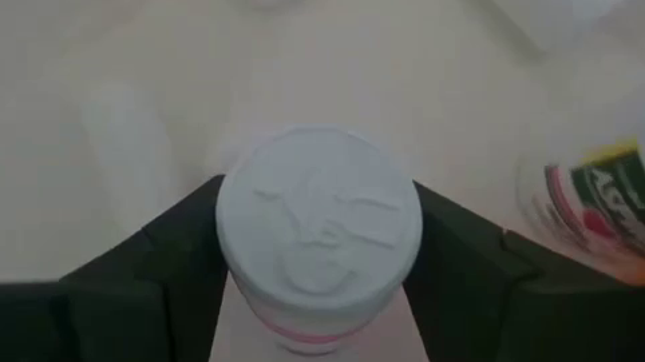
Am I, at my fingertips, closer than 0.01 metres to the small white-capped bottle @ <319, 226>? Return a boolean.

False

